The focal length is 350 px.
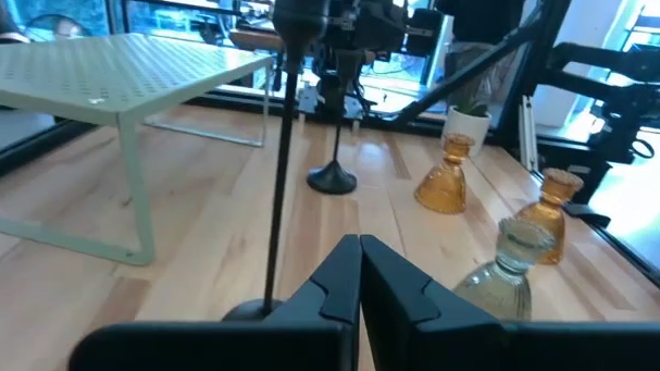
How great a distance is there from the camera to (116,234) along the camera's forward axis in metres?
0.34

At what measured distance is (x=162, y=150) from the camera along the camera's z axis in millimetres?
518

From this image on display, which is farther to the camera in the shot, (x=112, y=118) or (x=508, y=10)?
(x=508, y=10)

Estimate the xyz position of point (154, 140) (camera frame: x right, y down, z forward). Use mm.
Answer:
(-272, -69, 545)

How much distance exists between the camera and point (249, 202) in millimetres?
426

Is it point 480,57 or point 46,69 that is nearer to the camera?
point 46,69

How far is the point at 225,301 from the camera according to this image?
0.941ft

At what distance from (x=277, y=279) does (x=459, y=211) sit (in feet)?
0.90

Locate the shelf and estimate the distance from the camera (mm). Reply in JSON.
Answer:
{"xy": [110, 69], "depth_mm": 340}

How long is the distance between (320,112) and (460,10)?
33.4cm

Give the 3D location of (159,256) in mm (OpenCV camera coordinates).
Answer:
(-158, 66, 323)

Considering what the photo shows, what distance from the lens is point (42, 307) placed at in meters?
0.26

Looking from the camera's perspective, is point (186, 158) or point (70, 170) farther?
point (186, 158)

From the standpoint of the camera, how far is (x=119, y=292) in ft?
0.92

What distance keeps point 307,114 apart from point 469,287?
519 mm

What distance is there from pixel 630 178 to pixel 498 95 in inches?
12.71

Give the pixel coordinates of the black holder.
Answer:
[281,156]

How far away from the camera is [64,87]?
275 mm

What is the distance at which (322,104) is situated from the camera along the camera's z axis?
713mm
